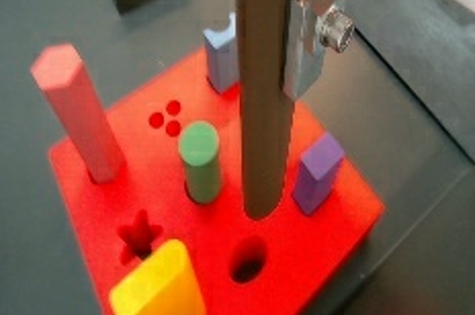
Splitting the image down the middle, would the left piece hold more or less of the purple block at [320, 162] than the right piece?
less
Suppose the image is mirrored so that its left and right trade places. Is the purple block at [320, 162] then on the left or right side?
left
